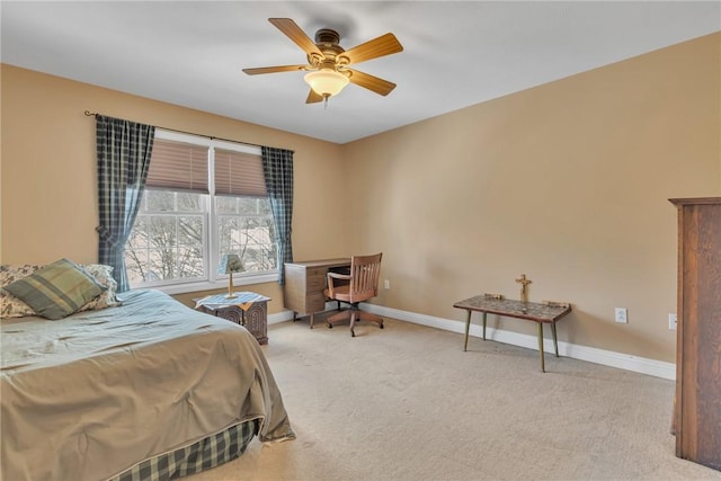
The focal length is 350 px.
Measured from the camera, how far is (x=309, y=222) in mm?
4727

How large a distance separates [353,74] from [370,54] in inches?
11.5

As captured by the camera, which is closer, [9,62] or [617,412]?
[617,412]

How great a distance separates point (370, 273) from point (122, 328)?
245 cm

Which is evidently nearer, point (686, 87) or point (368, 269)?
point (686, 87)

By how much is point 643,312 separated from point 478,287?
53.6 inches

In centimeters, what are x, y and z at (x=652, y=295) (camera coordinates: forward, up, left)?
(264, -42, -223)

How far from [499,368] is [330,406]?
1.44 m

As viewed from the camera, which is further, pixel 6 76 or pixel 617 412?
pixel 6 76

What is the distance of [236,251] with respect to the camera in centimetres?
409

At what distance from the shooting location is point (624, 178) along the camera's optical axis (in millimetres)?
2750

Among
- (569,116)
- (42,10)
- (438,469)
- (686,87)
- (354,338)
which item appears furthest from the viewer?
(354,338)

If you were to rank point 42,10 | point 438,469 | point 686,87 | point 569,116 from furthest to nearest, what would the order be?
point 569,116
point 686,87
point 42,10
point 438,469

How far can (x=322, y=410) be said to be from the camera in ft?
7.30

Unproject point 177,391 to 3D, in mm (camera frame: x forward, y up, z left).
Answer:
(1559, -680, 824)

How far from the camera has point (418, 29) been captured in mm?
2283

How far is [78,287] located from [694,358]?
12.0 feet

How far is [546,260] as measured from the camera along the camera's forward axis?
3.18 meters

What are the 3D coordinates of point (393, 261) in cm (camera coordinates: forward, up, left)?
(450, -28, -43)

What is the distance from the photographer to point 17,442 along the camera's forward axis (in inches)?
47.2

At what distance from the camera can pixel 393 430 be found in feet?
6.54

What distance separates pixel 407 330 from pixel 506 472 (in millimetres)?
2293

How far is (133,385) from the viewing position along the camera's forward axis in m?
1.46
